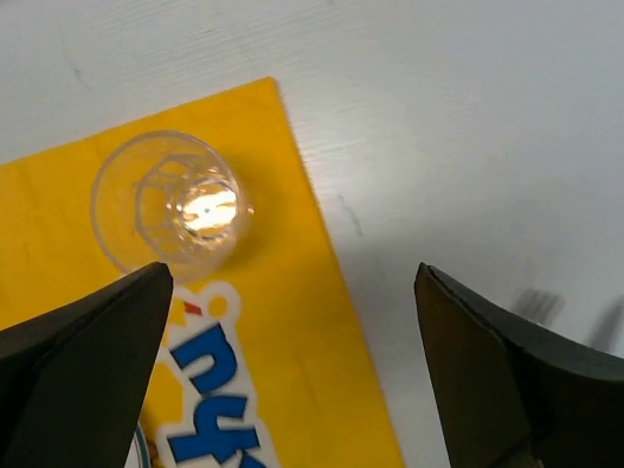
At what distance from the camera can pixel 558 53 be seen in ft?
1.056

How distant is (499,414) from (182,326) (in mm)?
287

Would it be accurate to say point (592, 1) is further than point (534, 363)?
Yes

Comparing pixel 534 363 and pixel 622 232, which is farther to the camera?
pixel 622 232

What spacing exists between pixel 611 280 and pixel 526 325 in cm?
28.8

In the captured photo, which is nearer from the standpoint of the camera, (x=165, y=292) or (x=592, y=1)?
(x=165, y=292)

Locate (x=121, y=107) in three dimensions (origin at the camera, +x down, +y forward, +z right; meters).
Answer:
(-0.094, 0.339, -0.141)

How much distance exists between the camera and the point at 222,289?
0.338m

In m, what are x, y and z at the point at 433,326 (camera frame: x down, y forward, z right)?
(0.026, 0.130, 0.034)

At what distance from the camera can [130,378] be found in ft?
0.387

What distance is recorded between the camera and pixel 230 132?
0.333 metres

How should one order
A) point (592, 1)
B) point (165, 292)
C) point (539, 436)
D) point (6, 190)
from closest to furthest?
point (539, 436) < point (165, 292) < point (592, 1) < point (6, 190)

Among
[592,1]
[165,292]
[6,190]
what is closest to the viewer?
[165,292]

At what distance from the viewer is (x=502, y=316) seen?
10.0 cm

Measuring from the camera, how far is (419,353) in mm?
334

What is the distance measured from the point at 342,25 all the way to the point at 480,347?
292 millimetres

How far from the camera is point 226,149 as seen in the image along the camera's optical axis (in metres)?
0.334

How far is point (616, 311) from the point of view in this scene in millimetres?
327

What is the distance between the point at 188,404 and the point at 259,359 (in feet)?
0.208

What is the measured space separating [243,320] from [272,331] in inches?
0.90

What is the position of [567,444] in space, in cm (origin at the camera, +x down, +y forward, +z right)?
(2.9, 6.4, 3.5)

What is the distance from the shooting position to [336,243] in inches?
13.16

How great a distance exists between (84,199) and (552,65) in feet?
1.152
